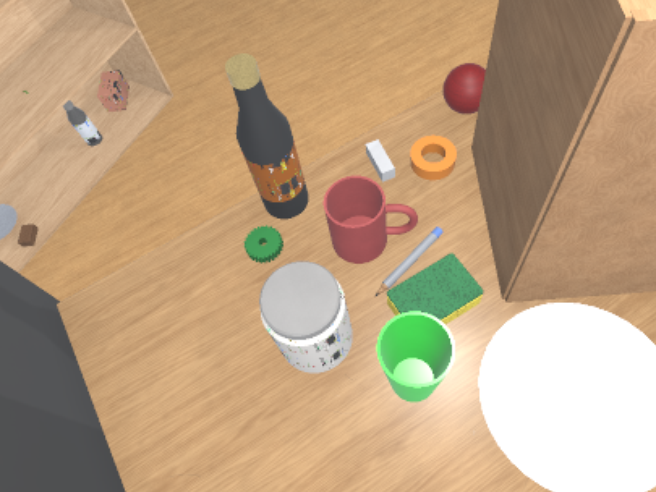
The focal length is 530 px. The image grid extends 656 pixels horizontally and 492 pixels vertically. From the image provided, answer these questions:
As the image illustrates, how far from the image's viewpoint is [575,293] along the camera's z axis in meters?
0.580

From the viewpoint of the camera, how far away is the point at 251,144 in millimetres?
562

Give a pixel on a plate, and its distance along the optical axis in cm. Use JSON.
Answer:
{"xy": [582, 402], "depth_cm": 53.2}

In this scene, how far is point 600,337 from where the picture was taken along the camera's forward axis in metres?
0.555

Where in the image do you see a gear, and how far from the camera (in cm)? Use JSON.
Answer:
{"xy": [268, 248], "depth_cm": 65.3}

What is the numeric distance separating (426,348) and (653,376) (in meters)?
0.230

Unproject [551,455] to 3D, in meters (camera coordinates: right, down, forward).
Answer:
(0.219, 0.205, 0.509)

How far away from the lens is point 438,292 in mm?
577

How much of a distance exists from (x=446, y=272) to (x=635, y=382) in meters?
0.221

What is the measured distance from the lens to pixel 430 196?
2.220 ft

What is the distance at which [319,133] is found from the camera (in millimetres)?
1693

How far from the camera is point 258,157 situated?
1.888 feet

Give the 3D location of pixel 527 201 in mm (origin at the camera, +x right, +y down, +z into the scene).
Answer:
(180, -40, 470)

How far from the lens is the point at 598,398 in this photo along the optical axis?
0.532 meters
